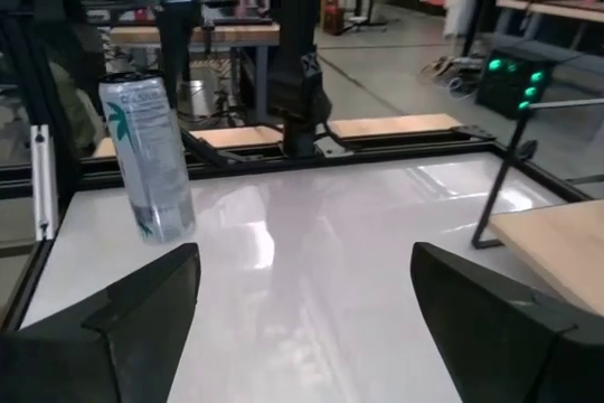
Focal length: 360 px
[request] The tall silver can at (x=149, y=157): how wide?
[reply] 59 millimeters
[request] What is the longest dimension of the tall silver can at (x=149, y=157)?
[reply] 163 millimeters
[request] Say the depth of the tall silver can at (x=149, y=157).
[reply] 324 millimeters
